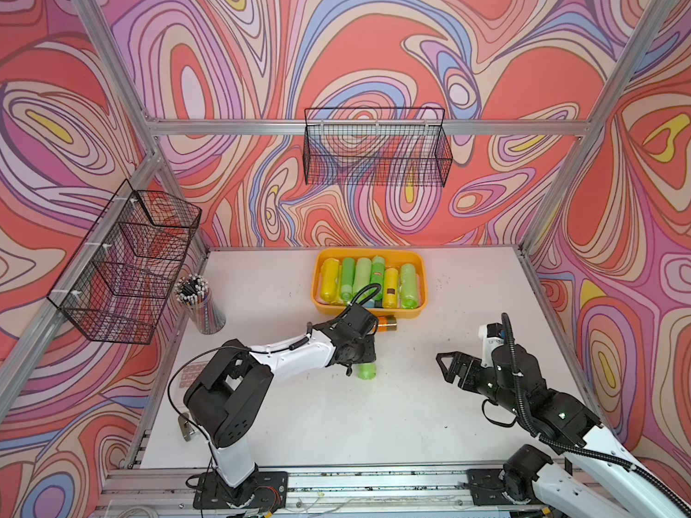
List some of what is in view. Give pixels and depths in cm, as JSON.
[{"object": "green yellow trash bag roll", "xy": [390, 297], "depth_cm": 99.0}, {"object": "yellow trash bag roll", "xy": [329, 275], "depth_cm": 104.2}, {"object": "cup of pens", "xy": [194, 293], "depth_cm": 87.1}, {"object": "aluminium base rail", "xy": [381, 492], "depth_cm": 75.8}]
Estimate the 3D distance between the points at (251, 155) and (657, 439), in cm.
122.6
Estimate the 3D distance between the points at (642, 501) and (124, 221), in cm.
105.5
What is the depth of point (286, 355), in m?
0.541
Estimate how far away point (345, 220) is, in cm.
118.0
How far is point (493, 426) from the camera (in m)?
0.638
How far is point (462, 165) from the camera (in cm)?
102.4
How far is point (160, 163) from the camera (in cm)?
95.0
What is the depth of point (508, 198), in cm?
111.7
